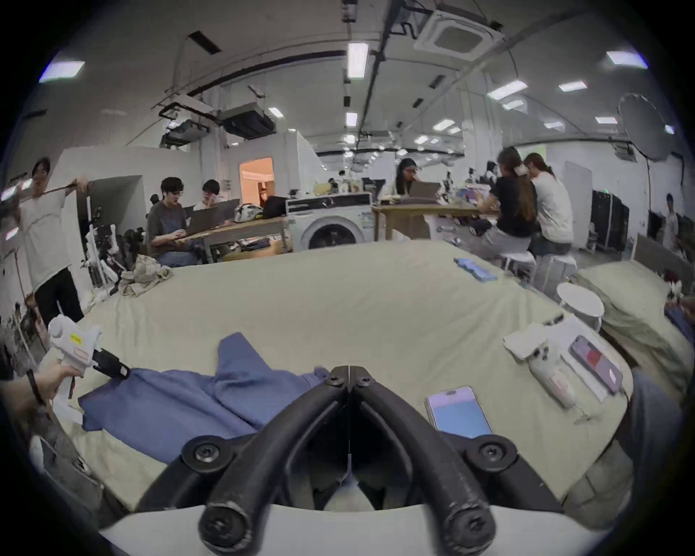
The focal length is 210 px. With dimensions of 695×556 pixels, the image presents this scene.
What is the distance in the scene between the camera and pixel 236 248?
2.059 m

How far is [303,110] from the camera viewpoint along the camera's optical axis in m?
6.068

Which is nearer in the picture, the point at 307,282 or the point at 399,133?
the point at 307,282

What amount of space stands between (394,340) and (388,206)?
115.8cm

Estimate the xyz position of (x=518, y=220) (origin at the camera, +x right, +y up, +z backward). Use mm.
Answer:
(1126, 378, -1018)

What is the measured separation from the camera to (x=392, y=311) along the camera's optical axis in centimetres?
44.9

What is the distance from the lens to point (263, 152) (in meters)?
5.181

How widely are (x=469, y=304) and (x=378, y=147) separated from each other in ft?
28.652

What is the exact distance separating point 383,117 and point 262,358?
9.237 meters

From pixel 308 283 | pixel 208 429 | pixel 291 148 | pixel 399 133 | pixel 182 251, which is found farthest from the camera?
pixel 399 133

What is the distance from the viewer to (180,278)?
0.840 metres

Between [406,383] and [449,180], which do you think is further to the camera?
[449,180]

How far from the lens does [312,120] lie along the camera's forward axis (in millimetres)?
6362

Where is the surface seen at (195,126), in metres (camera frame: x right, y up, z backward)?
(-3.985, 3.975, -3.399)

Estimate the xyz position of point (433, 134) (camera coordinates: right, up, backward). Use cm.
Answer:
(348.4, 584.2, -654.2)

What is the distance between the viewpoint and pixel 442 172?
678.8 centimetres

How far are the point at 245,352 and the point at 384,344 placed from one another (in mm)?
258

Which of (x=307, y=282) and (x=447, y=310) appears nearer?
(x=447, y=310)

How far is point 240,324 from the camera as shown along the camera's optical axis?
0.444 meters

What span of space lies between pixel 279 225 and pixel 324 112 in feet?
25.216

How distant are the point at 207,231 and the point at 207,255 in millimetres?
341

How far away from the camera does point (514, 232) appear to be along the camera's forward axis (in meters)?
1.059

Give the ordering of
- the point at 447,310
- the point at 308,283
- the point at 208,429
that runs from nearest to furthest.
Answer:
the point at 208,429 → the point at 447,310 → the point at 308,283
